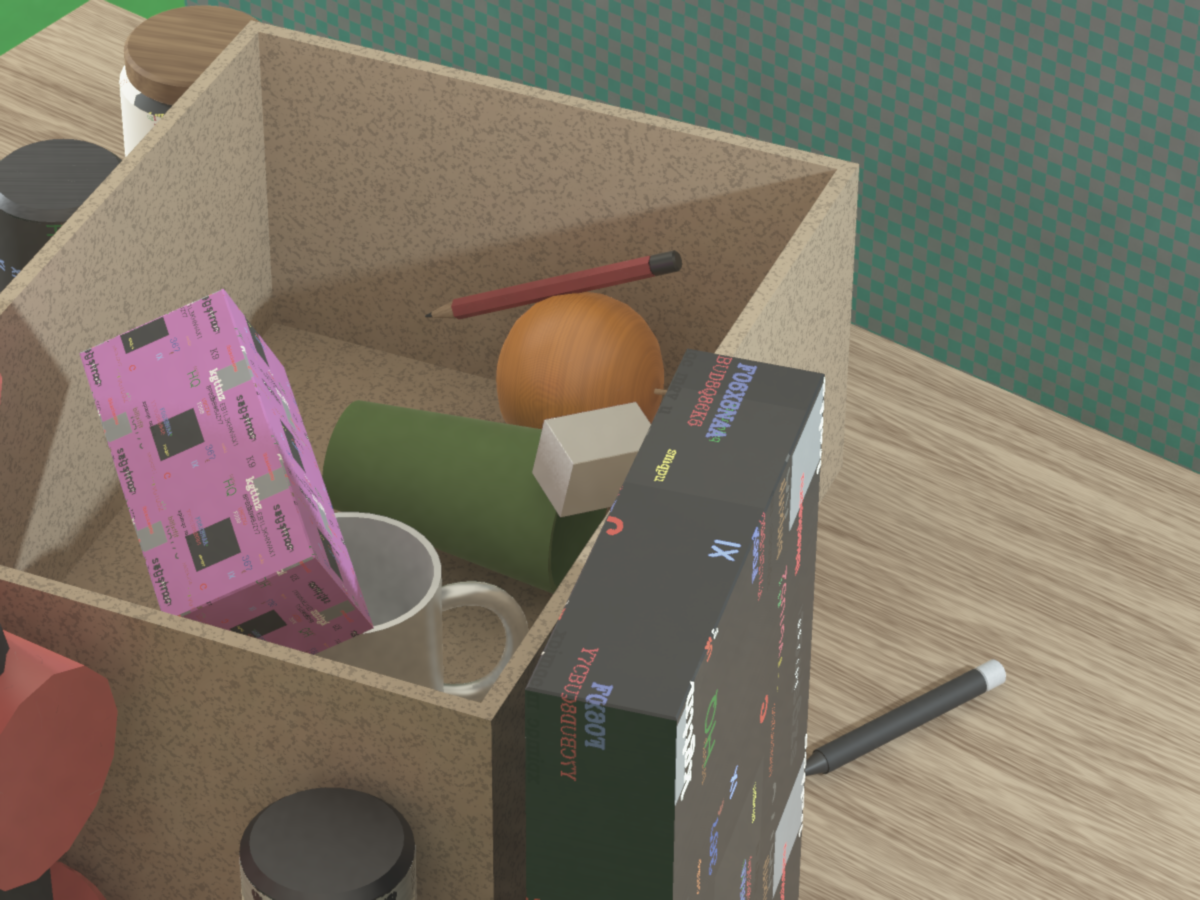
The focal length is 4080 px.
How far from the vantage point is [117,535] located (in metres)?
1.858

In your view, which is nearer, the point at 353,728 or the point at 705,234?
the point at 353,728

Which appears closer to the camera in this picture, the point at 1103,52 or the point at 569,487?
the point at 569,487

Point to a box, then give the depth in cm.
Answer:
(224, 479), 161.2 cm

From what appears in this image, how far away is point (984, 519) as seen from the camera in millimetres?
1876

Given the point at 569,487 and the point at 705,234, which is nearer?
the point at 569,487

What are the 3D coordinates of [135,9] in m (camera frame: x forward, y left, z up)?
(3.705, 0.422, 0.400)

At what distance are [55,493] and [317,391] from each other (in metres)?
0.183

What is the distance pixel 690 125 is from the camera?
5.989 ft

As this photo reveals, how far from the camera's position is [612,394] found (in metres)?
1.814

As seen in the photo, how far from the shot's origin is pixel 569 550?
1.826 metres

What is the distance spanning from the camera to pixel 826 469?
1881 mm

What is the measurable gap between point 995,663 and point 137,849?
39.2 centimetres

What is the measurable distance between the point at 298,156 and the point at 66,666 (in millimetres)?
466

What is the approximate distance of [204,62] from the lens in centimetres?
198.8

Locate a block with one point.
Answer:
(588, 456)

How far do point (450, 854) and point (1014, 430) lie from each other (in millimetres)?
475

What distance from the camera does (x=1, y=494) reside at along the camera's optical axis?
175.3cm

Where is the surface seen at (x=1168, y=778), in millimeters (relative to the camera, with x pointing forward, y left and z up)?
(1739, -243, -140)
